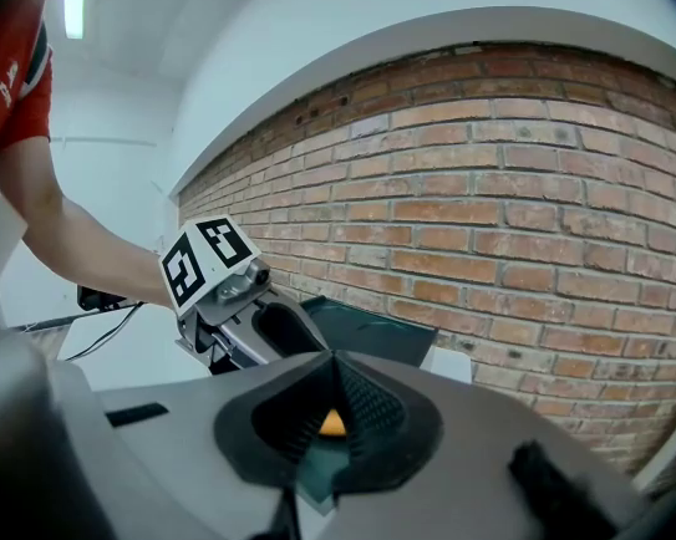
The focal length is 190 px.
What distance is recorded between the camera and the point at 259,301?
20.1 centimetres

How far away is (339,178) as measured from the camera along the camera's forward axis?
1.676 feet

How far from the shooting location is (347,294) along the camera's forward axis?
21.86 inches

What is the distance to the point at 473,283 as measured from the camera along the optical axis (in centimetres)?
35.5

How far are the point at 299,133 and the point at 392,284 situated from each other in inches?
23.86

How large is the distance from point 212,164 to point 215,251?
1.43 metres

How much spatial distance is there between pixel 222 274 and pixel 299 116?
705mm

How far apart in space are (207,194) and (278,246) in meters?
1.00

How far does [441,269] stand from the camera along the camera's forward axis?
392mm

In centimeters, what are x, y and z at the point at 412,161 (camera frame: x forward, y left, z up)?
(38.6, -17.7, 25.3)

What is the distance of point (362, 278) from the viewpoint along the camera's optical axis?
51.6 cm

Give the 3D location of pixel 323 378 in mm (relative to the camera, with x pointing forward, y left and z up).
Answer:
(96, 8, -60)

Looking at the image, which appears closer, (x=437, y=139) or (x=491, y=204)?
(x=491, y=204)

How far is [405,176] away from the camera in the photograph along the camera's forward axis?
40.3 cm

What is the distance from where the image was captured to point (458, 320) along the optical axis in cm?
38.3

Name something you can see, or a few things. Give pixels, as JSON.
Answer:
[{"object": "orange handle", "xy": [333, 423]}]

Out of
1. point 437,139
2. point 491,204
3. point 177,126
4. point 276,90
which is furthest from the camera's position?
point 177,126

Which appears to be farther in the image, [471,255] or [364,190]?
[364,190]
